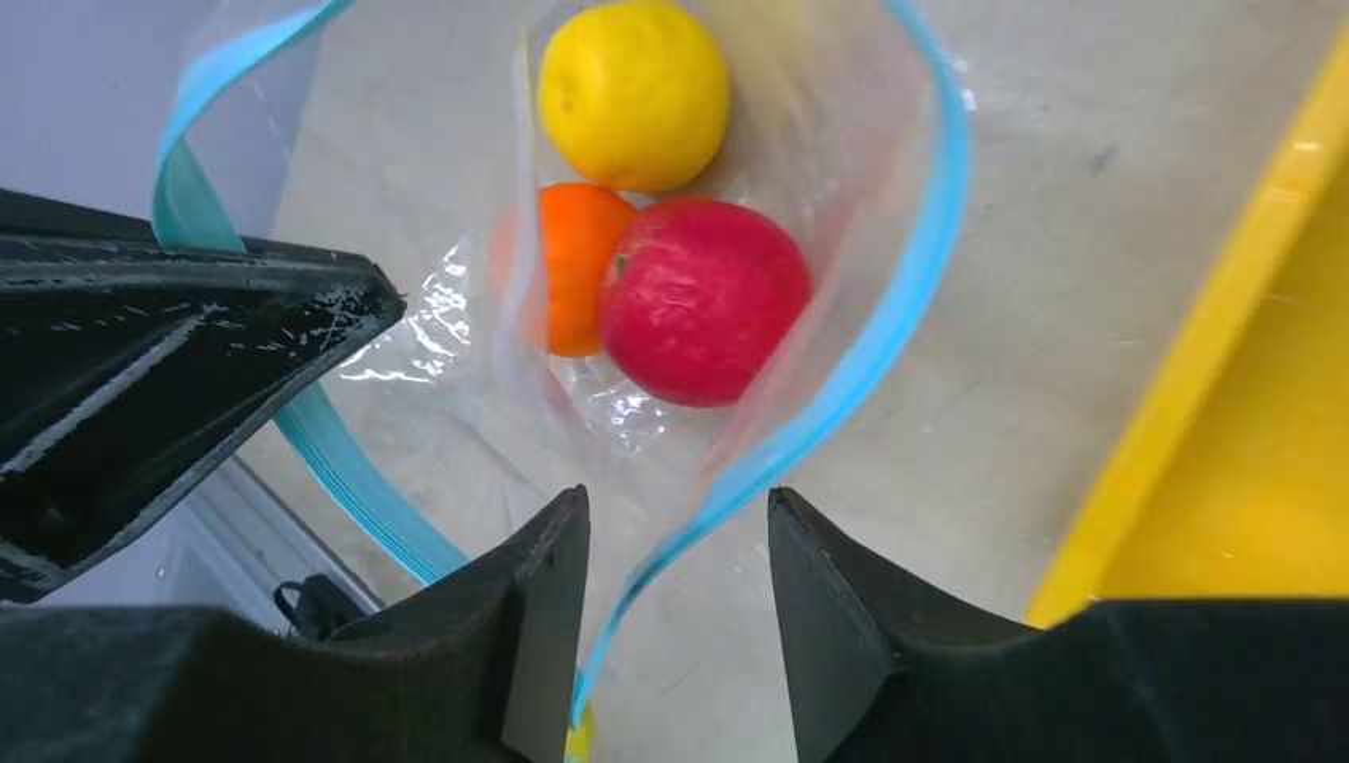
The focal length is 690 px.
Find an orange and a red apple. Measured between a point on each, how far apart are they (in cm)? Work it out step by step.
Orange: pixel (587, 213), depth ≈ 28.6 cm
Red apple: pixel (705, 294), depth ≈ 24.4 cm
Gap across the image ≈ 6.2 cm
Depth gap = 28.6 − 24.4 = 4.2 cm
Total distance = √(gap across the image² + depth gap²) = √(6.2² + 4.2²) = 7.5 cm
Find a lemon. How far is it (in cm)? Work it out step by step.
Location: (633, 80)
Edges: (538, 96), (729, 96)
Size in the image = 729 − 538 = 191 px
Real size ≈ 7.6 cm
Depth = focal length × real size ÷ size in the image = 690 × 7.6 ÷ 191 = 27.5 cm
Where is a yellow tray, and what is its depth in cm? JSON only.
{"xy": [1216, 512], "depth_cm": 22.1}
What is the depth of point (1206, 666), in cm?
3.3
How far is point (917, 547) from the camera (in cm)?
27.2
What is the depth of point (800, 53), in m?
0.293
